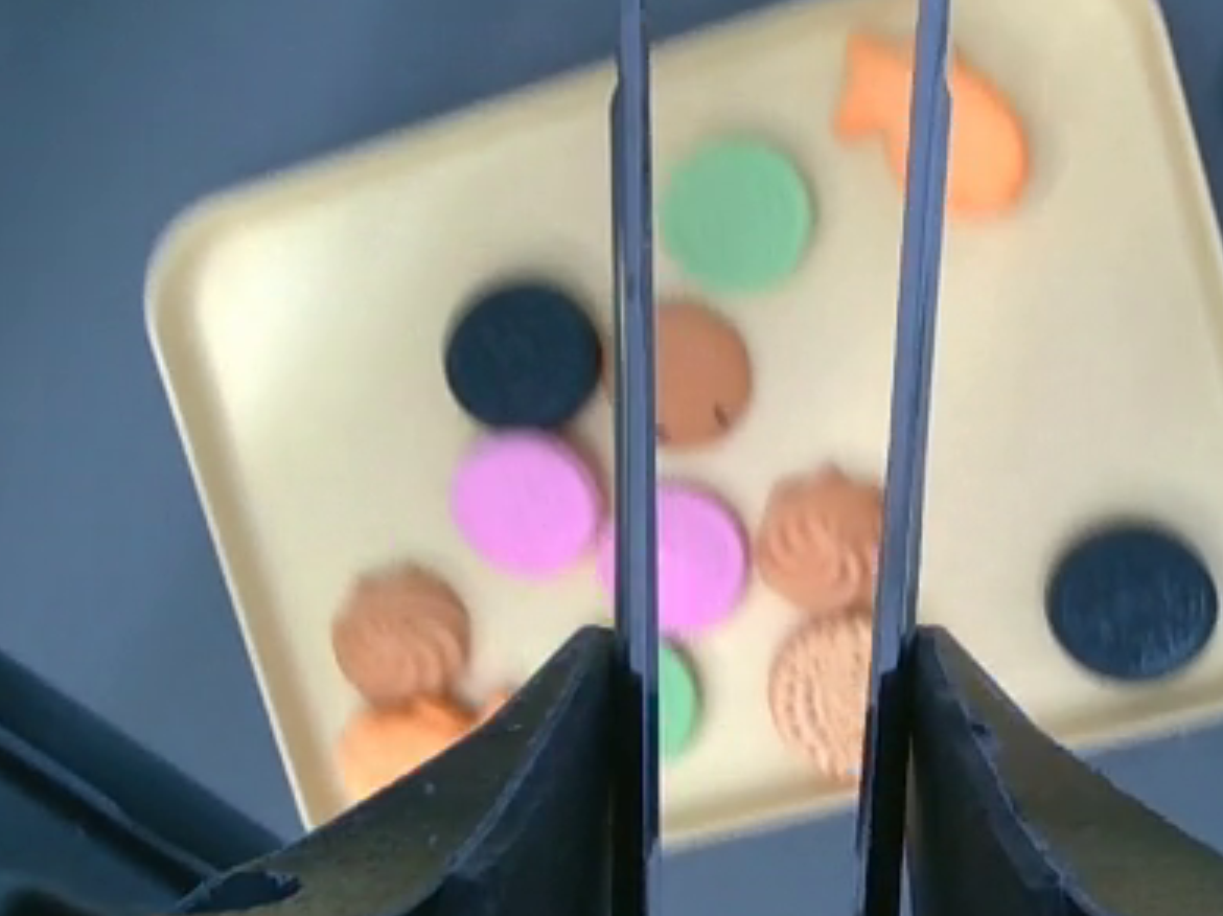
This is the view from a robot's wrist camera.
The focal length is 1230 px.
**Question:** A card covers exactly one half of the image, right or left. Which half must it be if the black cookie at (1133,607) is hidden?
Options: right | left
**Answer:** right

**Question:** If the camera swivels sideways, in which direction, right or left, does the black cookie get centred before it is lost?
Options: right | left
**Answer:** right

